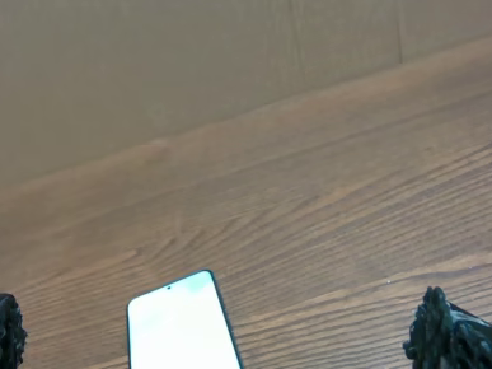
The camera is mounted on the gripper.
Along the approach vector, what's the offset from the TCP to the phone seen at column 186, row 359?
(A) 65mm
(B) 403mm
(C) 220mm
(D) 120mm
(D)
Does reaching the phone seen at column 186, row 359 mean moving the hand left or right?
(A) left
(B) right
(A)
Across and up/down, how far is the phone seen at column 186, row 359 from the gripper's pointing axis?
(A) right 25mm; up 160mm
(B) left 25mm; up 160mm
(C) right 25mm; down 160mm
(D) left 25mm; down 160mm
(D)
